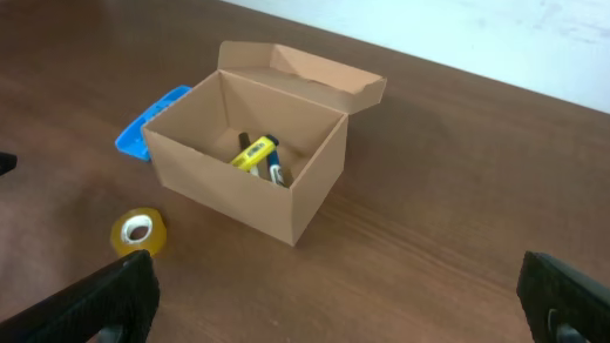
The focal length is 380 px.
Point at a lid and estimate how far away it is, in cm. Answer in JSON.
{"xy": [310, 76], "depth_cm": 60.1}
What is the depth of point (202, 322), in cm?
36.5
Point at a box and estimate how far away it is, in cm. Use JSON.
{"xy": [280, 92], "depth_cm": 48.2}
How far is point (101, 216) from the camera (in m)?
0.45
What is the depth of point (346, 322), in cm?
37.4
